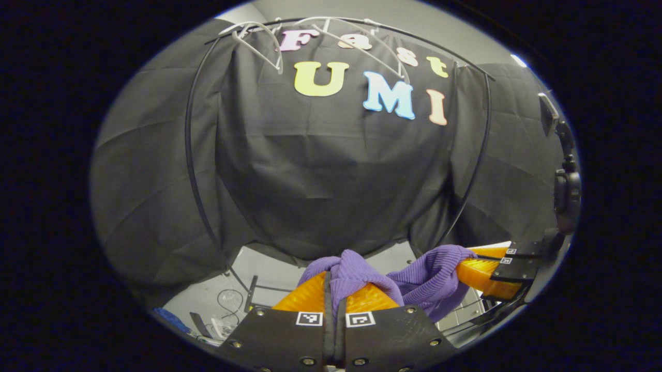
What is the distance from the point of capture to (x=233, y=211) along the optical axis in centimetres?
92.0

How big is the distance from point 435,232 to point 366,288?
1.252 m

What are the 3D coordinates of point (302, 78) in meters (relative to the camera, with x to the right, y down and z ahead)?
(-0.155, -0.672, 0.708)

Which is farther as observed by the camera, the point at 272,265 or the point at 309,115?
the point at 272,265

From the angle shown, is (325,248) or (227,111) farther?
(325,248)

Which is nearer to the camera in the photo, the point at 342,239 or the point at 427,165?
the point at 427,165

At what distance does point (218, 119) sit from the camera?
75.0 centimetres

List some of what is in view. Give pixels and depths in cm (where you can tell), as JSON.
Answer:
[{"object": "purple knit garment", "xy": [357, 274], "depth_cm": 9.9}, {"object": "thin black clothes rail", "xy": [190, 155]}]

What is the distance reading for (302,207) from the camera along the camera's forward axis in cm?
88.7

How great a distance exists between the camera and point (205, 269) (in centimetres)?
77.9

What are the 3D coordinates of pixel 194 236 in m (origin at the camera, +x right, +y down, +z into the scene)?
(-0.819, 0.340, 0.695)

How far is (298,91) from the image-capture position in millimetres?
727

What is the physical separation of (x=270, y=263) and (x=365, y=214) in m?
0.820

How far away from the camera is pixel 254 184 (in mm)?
846

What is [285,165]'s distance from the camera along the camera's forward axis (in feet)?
2.680

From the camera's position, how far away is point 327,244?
1017 mm

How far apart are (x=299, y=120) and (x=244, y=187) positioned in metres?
0.522

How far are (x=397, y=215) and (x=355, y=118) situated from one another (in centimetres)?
71.2
